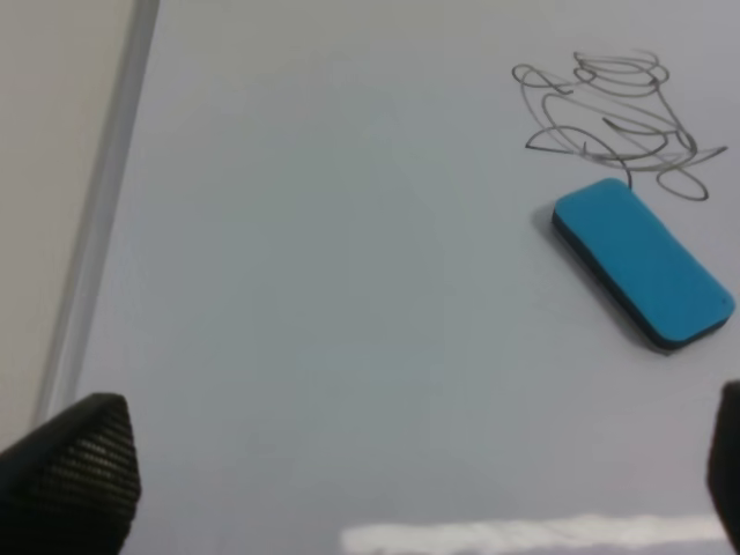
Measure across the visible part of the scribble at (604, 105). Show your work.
Real size ≈ 14.5 cm
Edges: (512, 70), (722, 151)
Size in the image = sqrt((722 - 512)^2 + (151 - 70)^2) = 225 px
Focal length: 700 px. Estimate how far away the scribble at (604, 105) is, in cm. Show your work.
Distance from the camera = focal length * real size / size in the image = 700 * 14.5 / 225 = 45.1 cm
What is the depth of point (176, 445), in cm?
34.2
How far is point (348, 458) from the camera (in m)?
0.34
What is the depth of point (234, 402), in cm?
35.5
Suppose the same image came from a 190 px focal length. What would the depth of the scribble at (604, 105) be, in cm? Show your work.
Distance from the camera = focal length * real size / size in the image = 190 * 14.5 / 225 = 12.2 cm
